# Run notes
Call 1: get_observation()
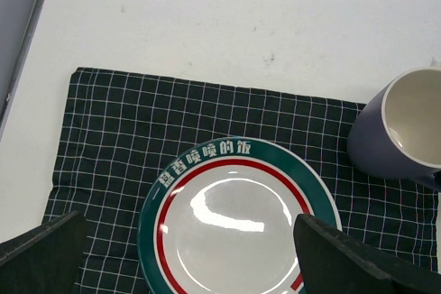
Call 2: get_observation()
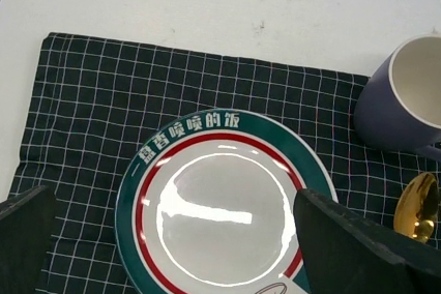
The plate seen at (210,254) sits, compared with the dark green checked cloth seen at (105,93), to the right in the photo.
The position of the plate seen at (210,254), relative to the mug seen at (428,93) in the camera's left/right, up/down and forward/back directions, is 188 millimetres left, 141 millimetres down and 12 millimetres forward.
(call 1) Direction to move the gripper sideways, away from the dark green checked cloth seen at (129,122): right.
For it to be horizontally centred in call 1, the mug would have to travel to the left.
